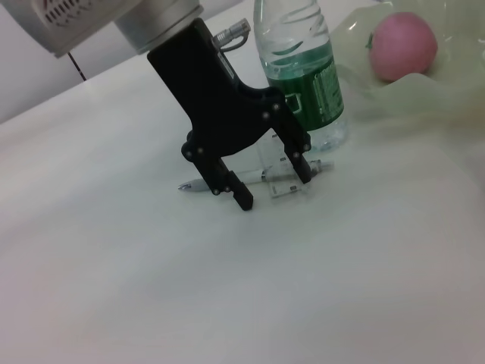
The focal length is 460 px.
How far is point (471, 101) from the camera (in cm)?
35.5
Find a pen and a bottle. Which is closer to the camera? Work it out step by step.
Pen: at (258, 176), depth ≈ 41.6 cm
Bottle: at (293, 45), depth ≈ 36.3 cm
Comparison: 36.3 < 41.6
Closer: bottle
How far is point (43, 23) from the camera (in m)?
0.24
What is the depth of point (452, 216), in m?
0.32
